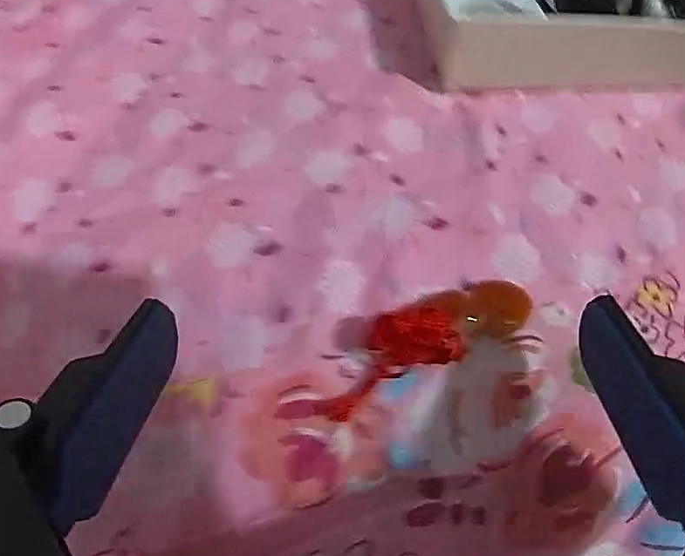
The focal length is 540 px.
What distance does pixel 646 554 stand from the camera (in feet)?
0.339

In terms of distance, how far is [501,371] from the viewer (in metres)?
0.135

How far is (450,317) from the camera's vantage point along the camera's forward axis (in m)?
0.144

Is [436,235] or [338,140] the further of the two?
[338,140]

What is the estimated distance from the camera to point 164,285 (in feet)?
0.500

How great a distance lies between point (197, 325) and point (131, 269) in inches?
1.16

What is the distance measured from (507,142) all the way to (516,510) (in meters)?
0.122

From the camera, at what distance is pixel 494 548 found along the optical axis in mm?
111

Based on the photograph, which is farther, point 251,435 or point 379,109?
point 379,109

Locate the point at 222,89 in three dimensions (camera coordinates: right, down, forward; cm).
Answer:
(-4.8, -7.2, 19.7)

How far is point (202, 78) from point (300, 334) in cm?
11.8

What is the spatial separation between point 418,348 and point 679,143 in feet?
0.437

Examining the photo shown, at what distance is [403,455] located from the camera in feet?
0.409

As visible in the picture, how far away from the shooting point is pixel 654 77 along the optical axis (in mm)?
186

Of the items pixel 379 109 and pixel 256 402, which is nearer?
pixel 256 402

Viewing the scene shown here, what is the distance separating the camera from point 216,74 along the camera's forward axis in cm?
20.2

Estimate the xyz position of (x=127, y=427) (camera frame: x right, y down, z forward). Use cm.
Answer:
(-3.8, 2.9, 9.1)

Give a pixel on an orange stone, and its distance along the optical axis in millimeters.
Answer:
(445, 324), 140 millimeters
